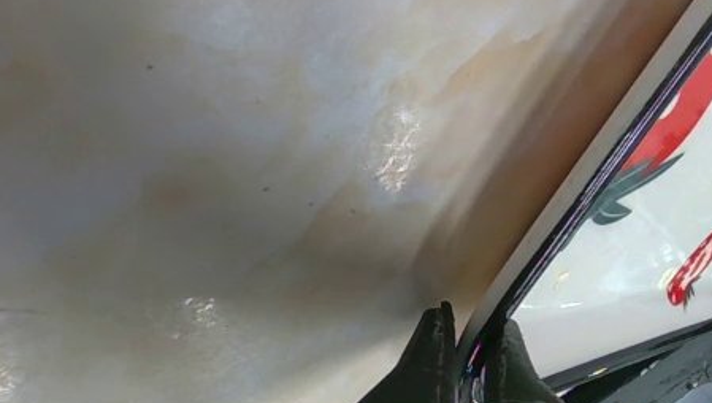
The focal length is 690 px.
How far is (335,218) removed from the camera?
0.359 feet

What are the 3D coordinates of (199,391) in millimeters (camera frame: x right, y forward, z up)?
(-26, 120, -32)

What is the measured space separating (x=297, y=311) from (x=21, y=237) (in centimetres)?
5.0

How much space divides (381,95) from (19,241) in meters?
0.047

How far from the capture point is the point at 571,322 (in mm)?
207

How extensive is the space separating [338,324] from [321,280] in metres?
0.017

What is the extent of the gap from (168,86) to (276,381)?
0.236 ft

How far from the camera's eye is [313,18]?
8.2 centimetres

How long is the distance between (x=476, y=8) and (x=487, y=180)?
39 mm

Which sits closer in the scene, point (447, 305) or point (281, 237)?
point (281, 237)

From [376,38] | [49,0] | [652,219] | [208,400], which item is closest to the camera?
[49,0]

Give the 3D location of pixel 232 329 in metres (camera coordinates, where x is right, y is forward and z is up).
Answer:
(-0.019, 0.113, -0.021)

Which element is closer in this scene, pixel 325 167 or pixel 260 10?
pixel 260 10

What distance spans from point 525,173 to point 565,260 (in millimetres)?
47

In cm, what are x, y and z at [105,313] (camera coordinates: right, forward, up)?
(-3.2, 9.5, -1.5)

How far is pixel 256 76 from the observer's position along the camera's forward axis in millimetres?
83

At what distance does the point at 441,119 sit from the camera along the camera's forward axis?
107 millimetres

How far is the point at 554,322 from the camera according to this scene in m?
0.197

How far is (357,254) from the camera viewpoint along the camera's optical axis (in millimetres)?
120

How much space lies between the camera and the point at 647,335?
0.282 meters

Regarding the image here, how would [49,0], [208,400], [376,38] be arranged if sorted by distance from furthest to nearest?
[208,400] > [376,38] > [49,0]

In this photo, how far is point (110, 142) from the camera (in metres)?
0.079

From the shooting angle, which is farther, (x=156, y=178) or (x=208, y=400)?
(x=208, y=400)
